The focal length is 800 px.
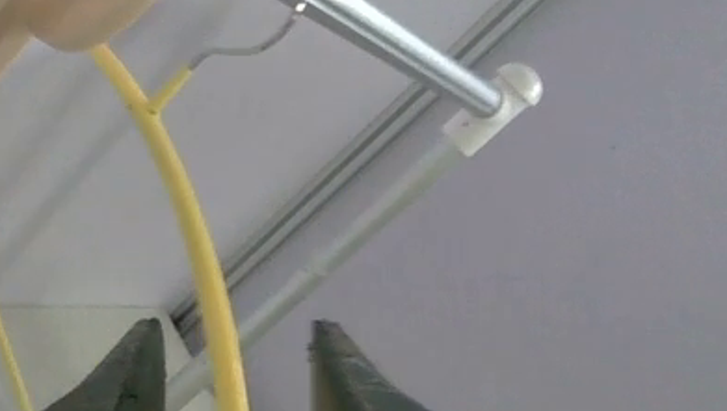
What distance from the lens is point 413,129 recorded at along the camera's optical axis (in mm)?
991

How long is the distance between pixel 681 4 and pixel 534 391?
1.411 ft

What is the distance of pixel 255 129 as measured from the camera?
2.792 feet

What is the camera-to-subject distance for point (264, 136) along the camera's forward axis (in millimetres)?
878

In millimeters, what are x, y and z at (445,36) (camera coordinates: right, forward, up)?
(87, 929, 189)

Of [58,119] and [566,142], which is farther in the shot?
[566,142]

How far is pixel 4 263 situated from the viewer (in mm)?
770

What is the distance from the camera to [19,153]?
0.66 m

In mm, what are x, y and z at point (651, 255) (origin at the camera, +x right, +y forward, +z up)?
(288, 862, -53)

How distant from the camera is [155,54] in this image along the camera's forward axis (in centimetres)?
66.7

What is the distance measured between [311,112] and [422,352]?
0.31 meters

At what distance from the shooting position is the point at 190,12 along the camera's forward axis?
2.153 feet

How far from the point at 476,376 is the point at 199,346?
0.38m

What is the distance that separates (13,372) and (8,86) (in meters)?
0.30

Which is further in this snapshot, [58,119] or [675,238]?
[675,238]

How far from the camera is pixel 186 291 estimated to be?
42.11 inches

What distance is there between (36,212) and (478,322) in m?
0.50

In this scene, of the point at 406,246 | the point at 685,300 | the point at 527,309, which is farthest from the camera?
the point at 406,246

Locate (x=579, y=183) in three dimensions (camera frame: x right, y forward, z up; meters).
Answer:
(0.226, 0.903, 0.023)

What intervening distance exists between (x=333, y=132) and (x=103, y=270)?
316 millimetres

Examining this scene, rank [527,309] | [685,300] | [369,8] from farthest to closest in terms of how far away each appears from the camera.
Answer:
[527,309]
[685,300]
[369,8]

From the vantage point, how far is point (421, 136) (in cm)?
98.4

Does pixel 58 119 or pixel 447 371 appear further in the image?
pixel 447 371
